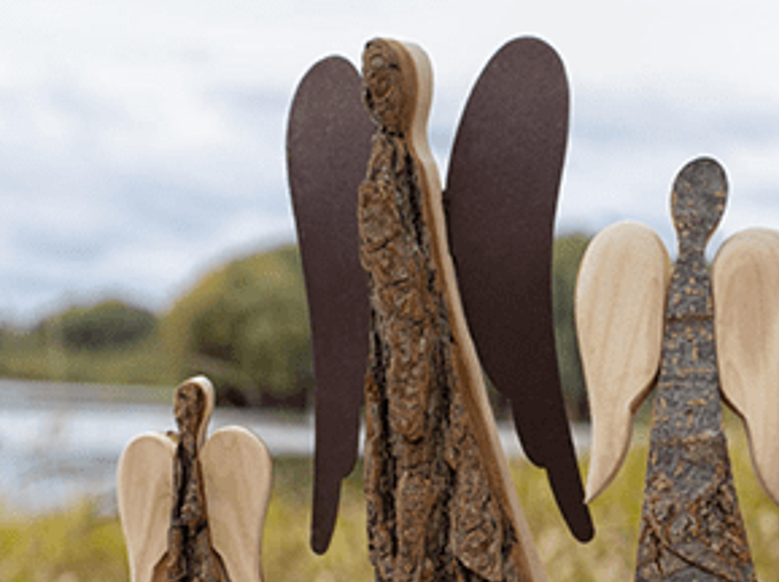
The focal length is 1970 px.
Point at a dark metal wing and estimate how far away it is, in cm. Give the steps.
Location: (516, 249)
Edges: (500, 49), (580, 540)
Span in the image = sqrt((580 - 500)^2 + (540 - 49)^2) = 497 px
Physical span: about 18.7 cm
Depth = focal length * physical span / span in the image = 1970 * 18.7 / 497 = 74.1 cm
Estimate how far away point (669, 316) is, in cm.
71.3
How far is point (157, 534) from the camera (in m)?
0.797
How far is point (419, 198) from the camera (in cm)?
74.2
